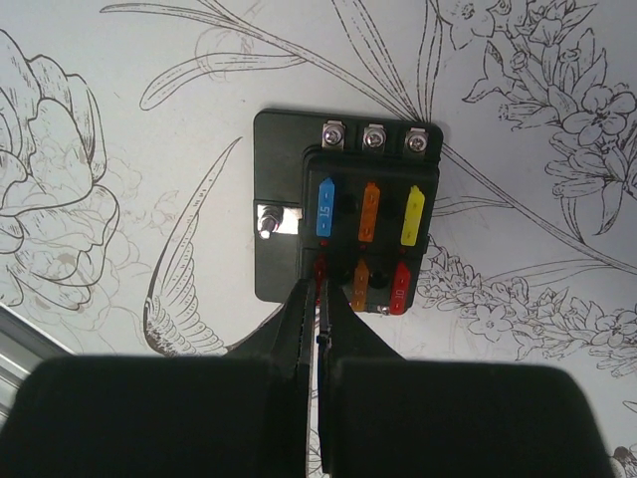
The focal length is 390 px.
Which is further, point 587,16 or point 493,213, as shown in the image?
point 493,213

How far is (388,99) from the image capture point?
14.4 centimetres

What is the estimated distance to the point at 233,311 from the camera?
19.3 centimetres

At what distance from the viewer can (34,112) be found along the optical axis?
0.156 metres

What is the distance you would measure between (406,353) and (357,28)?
14.7 centimetres

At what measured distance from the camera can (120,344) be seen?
0.209 metres

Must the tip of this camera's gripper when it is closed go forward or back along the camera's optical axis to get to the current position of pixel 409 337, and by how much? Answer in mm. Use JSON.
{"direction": "forward", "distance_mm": 43}

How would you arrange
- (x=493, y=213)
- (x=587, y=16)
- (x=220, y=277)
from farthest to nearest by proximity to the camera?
(x=220, y=277)
(x=493, y=213)
(x=587, y=16)

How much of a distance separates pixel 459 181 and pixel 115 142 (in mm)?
140

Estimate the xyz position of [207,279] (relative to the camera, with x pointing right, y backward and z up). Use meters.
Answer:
(-0.054, -0.185, -0.018)

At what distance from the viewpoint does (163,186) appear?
166mm

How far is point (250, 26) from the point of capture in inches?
5.37

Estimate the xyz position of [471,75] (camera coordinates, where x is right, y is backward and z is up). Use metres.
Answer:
(0.053, -0.138, 0.059)

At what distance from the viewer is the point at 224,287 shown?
0.612 ft

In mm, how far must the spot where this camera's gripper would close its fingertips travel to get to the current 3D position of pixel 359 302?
24

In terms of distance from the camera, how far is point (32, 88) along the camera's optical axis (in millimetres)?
152

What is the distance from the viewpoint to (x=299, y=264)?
161 millimetres

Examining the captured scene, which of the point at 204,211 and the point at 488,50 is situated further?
the point at 204,211

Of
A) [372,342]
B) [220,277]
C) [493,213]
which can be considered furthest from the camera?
[220,277]

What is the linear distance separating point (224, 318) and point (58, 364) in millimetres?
165

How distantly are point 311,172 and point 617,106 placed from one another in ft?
0.369

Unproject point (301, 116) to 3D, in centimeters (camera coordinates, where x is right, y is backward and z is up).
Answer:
(-0.8, -14.4, 4.6)

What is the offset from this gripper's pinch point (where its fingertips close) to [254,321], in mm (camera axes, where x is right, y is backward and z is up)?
(-28, -45, -22)

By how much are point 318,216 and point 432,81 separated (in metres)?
0.063

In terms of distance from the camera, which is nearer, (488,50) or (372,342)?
(372,342)

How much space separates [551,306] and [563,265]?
0.022 meters

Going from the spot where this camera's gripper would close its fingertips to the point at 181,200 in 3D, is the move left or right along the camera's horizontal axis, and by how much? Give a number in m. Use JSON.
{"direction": "left", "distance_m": 0.055}
